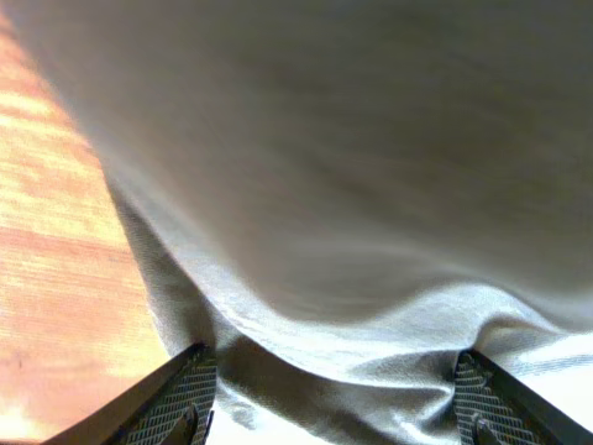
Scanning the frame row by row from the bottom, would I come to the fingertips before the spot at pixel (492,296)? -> Yes
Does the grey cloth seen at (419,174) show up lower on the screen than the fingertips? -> No
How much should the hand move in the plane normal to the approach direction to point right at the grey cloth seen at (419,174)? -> Right 1.7 centimetres, up 4.6 centimetres
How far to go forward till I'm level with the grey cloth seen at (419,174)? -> 0.6 centimetres
